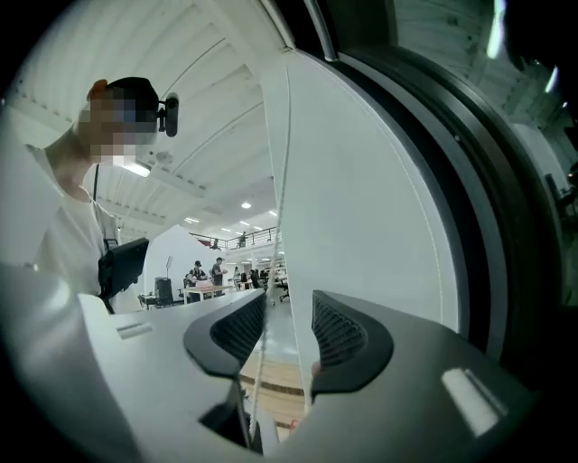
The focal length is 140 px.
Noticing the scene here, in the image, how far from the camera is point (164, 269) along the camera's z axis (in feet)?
10.57

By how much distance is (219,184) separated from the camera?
1985mm

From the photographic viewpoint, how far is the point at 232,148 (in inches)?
59.20

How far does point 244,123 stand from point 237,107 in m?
0.20

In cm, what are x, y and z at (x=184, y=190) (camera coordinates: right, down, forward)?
(-163.8, -58.2, 181.2)

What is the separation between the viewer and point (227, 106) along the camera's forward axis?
0.99 metres

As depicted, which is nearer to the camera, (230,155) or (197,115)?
(197,115)

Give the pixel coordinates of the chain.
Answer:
[280,216]

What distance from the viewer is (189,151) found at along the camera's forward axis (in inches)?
53.49

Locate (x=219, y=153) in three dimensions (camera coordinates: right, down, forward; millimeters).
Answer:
(-882, -953, 1524)

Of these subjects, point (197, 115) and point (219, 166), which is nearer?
point (197, 115)

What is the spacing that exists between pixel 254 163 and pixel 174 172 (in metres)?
1.22

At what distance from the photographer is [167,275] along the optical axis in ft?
10.62

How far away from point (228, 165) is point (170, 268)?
153.84 inches

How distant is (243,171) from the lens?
1.85 metres

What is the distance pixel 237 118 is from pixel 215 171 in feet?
3.01

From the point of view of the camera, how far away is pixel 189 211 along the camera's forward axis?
228.0 cm
